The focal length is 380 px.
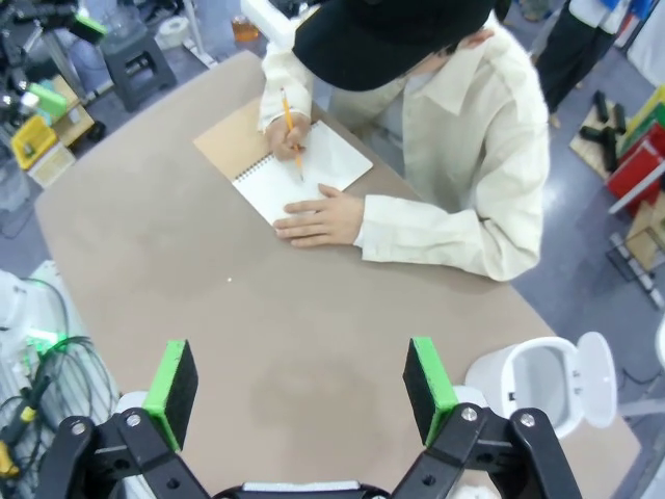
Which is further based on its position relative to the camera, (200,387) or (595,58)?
(595,58)

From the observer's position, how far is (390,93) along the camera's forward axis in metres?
0.686

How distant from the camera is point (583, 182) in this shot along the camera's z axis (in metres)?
1.735

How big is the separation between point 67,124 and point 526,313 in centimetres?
214.5

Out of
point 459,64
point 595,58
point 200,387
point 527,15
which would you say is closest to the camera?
point 459,64

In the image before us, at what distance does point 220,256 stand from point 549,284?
4.925ft

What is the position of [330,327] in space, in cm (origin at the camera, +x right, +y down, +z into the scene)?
(-0.4, 10.3, 55.7)

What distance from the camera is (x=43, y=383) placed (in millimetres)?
566

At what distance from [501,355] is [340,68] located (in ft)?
1.303

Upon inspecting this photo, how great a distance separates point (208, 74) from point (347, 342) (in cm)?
64.3

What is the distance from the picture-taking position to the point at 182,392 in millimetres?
121

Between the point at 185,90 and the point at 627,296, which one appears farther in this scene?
the point at 627,296

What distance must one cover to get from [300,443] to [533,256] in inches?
17.96

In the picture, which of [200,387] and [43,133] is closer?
[200,387]

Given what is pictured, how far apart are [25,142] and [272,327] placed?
1978mm

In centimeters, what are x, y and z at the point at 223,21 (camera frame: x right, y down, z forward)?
(-70.6, -153.3, 203.4)

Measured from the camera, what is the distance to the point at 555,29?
4.065 feet

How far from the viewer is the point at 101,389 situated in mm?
635

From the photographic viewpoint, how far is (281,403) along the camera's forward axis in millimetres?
516

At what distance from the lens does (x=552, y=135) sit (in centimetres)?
183.5

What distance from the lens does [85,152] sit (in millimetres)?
1668

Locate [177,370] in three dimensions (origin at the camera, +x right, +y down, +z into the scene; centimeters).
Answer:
(-5.4, 3.8, 11.9)

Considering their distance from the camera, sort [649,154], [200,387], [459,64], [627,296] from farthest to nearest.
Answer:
[627,296] > [649,154] > [200,387] > [459,64]
